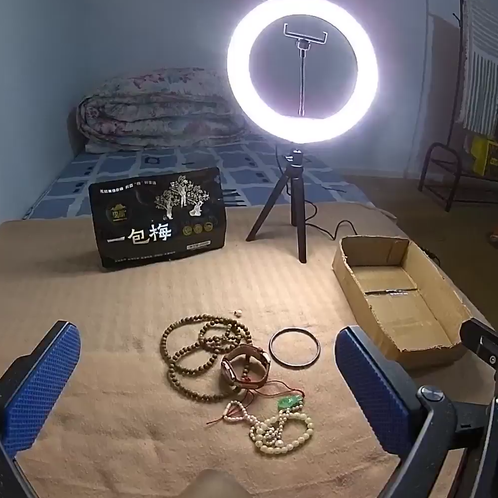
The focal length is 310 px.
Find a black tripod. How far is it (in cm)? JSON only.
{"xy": [293, 174], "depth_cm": 53.6}
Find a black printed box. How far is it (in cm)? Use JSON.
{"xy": [160, 217], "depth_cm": 52.9}
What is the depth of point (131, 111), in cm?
112.4
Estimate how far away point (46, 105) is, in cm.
87.4
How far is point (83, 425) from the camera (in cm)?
28.1
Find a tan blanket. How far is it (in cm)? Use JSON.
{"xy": [122, 444], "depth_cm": 26.8}
